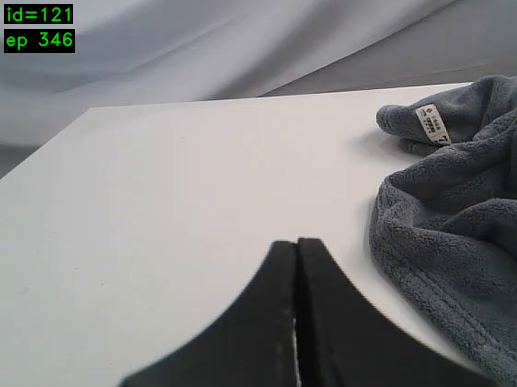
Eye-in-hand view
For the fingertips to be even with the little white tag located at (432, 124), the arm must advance 35.0 cm.
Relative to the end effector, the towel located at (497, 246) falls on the right.
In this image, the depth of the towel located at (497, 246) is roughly 33.0 cm.
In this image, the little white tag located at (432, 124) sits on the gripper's right.
